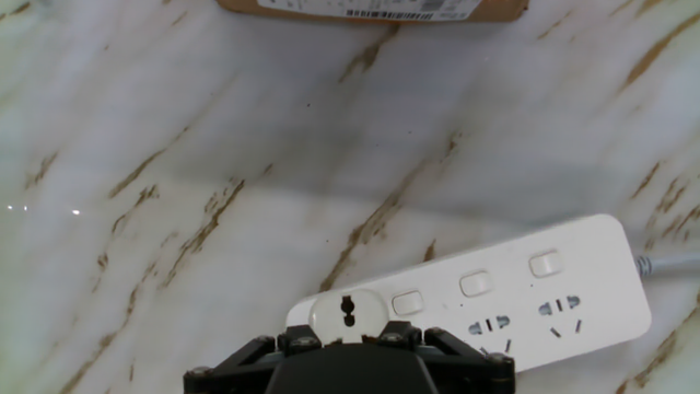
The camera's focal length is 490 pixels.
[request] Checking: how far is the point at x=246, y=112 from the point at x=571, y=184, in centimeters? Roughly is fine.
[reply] It comes to 22 centimeters.
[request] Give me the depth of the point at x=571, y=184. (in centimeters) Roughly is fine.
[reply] Approximately 32 centimeters.
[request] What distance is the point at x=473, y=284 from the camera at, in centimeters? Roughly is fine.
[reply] The camera is 30 centimeters from the point at x=473, y=284.
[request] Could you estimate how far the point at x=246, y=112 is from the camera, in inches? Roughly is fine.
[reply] It's 13 inches away.
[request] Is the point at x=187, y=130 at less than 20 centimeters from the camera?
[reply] No
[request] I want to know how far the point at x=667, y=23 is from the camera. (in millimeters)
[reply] About 322 millimeters.
